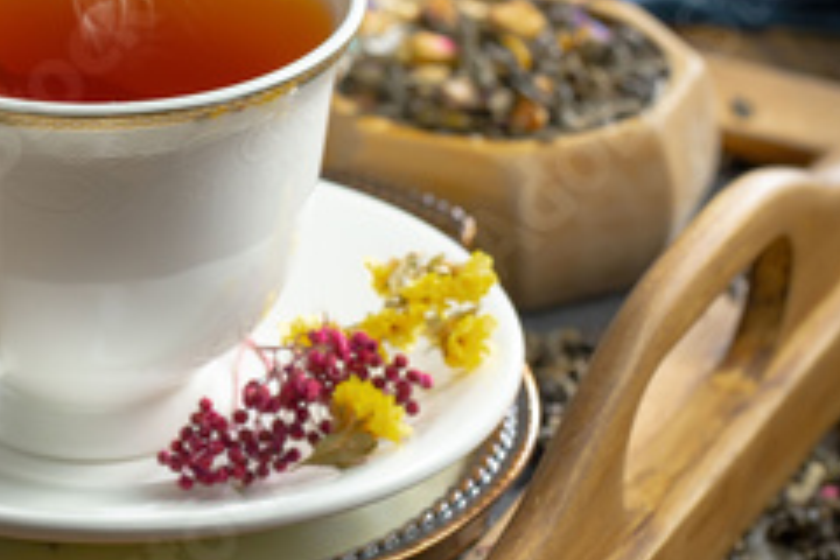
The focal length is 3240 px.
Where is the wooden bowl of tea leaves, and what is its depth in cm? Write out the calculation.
Pixel: (533, 124)
Opposite edges: (355, 47), (701, 201)
Apparent size = sqrt((701 - 355)**2 + (201 - 47)**2) = 379 px
True size ~ 8.4 cm
Distance = focal length * true size / apparent size = 3240 * 8.4 / 379 = 71.8 cm
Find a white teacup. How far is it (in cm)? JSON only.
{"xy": [78, 194], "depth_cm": 57.7}
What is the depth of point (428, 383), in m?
0.607
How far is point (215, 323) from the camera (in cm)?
60.2
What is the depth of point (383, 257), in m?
0.647
